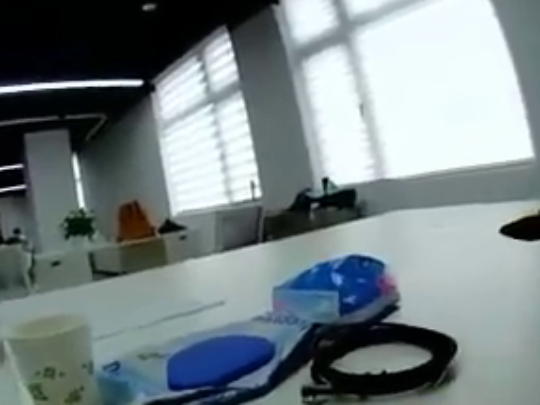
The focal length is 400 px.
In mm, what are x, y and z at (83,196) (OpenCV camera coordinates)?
(-2543, -101, 5051)

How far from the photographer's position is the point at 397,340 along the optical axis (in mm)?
368

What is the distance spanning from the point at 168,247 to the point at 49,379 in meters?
3.20

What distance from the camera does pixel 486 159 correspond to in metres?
2.16

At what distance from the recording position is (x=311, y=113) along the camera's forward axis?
3.15m

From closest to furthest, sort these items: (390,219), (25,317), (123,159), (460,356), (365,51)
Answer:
(460,356) < (25,317) < (390,219) < (365,51) < (123,159)

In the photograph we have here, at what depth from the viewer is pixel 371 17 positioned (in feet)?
8.62

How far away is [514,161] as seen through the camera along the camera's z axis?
2006 millimetres

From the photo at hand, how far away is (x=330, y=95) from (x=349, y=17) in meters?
0.63

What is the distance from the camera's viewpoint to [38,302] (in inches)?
32.64

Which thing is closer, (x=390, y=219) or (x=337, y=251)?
(x=337, y=251)

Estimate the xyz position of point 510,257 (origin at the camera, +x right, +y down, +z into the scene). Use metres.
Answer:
(0.438, 0.083, 0.612)

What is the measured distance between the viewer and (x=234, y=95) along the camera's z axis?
3.79 meters

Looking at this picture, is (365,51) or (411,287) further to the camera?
(365,51)

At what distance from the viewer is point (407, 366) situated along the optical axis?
0.31 m

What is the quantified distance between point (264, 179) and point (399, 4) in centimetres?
189.5

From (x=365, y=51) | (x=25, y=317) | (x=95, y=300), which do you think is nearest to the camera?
(x=25, y=317)

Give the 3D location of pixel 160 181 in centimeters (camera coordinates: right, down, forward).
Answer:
(-134.1, -26.2, 479.0)

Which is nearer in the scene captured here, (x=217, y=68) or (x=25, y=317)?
(x=25, y=317)

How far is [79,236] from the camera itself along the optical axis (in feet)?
11.69

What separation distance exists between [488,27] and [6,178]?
17.386 feet

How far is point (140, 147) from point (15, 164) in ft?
5.55

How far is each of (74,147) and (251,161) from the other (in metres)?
2.97
